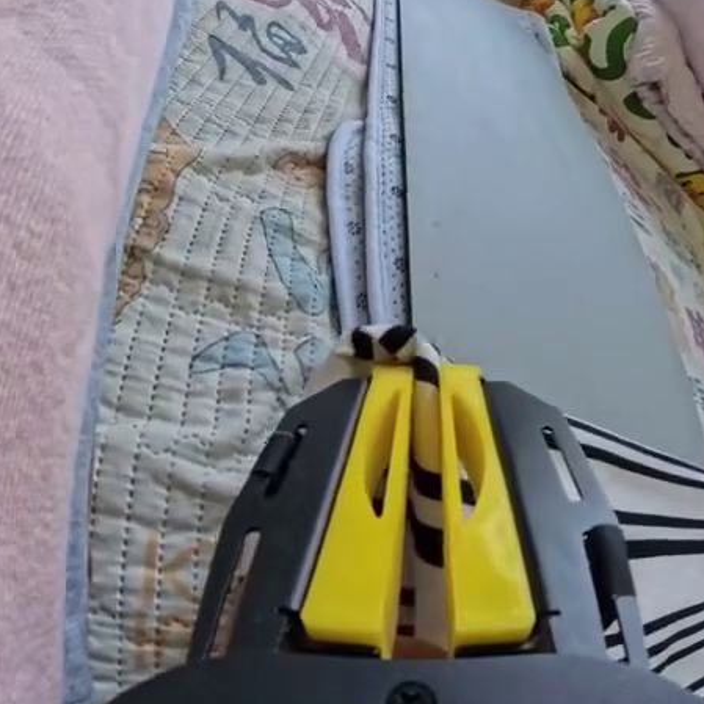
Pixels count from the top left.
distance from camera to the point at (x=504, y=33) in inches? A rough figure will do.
36 inches.
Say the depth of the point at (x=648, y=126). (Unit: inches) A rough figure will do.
45 inches.
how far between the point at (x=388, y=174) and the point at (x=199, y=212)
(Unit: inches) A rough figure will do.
7 inches.
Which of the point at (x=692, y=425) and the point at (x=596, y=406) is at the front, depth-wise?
The point at (x=596, y=406).
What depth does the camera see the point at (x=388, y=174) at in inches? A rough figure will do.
15 inches.
